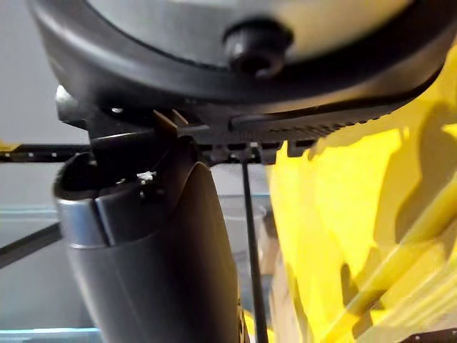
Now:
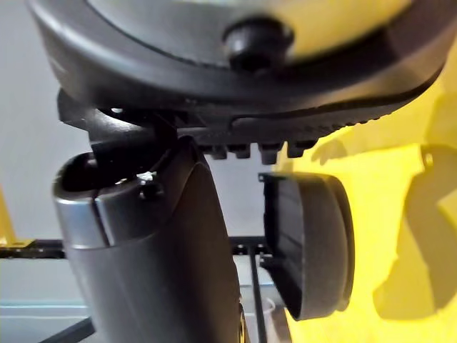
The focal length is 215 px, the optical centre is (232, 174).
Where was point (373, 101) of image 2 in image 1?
on the gripper
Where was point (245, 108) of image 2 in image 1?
on the gripper
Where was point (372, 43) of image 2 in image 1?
on the gripper
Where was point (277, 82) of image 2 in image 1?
on the gripper
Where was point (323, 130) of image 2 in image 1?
on the gripper
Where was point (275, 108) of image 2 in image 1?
on the gripper
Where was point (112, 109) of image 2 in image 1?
on the gripper
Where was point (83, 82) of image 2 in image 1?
on the gripper
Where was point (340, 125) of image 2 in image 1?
on the gripper
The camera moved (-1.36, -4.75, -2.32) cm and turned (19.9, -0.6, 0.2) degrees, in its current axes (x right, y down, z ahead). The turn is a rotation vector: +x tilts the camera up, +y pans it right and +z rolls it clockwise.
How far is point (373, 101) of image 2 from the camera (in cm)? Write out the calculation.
Match in image 1: it moves with the camera, so can't triangulate
Depth ≈ 6.6 cm
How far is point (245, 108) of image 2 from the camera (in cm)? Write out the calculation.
Match in image 1: it moves with the camera, so can't triangulate
Depth ≈ 6.1 cm
